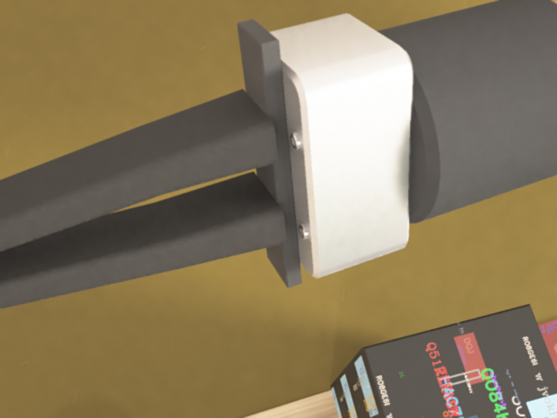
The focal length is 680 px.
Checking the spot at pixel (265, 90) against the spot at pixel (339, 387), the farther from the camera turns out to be the spot at pixel (339, 387).
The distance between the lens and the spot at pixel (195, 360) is 37.7 centimetres.
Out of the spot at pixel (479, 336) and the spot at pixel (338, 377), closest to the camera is the spot at pixel (479, 336).
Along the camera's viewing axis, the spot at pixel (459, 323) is 25.1 centimetres out.
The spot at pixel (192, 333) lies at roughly 38.2 centimetres from the camera.
